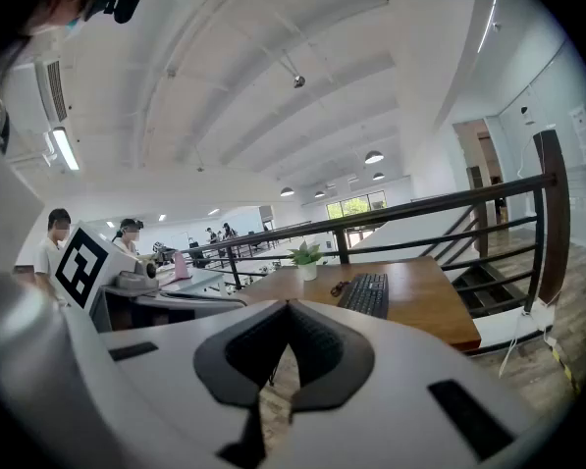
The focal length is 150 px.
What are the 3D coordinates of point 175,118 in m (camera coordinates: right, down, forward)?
(-2.304, -2.276, 1.958)

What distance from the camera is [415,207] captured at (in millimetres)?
677

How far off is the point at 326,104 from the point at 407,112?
8.151 feet

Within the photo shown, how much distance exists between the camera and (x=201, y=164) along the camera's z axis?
12.577ft

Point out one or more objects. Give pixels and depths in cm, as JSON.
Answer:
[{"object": "keyboard", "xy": [365, 295], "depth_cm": 47.2}]

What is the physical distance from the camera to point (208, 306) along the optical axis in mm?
114

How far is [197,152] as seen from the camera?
3.242 metres

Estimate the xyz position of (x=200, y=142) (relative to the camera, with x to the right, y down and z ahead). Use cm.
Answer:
(-232.7, -231.6, 300.6)

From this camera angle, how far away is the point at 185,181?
3.790 metres

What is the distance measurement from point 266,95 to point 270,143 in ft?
5.591

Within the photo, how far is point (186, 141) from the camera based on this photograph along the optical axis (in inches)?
107.94

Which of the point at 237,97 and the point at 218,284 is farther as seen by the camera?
the point at 237,97

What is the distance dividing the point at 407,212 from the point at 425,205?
105 millimetres

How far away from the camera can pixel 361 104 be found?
2845mm

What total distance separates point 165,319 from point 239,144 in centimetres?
466.4

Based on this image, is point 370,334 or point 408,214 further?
point 408,214

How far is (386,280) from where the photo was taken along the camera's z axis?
0.538 meters

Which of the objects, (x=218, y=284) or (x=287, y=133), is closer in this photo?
(x=218, y=284)
